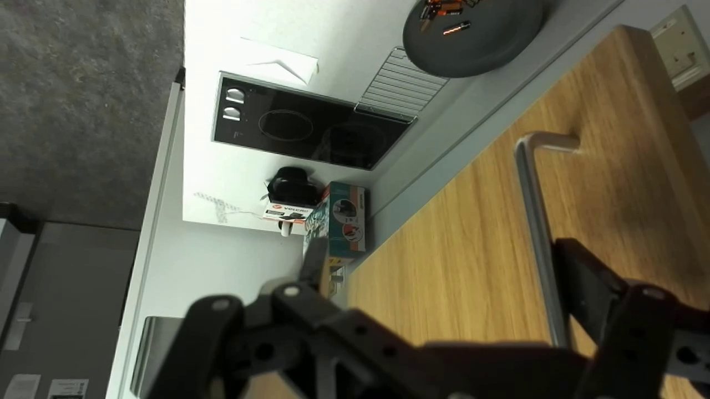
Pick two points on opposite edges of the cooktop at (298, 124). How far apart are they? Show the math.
True span ≈ 50.6 cm
Opposite edges: (217, 106), (393, 145)
Span in the image = √((393 − 217)² + (145 − 106)²) = 180 px
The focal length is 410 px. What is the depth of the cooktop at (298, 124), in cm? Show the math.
Distance from the camera = focal length × true span / span in the image = 410 × 50.6 / 180 = 115.3 cm
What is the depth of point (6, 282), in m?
3.796
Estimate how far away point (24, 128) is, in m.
2.811
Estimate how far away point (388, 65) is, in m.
0.912
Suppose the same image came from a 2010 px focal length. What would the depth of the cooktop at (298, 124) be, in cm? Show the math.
Distance from the camera = focal length × true span / span in the image = 2010 × 50.6 / 180 = 565.0 cm
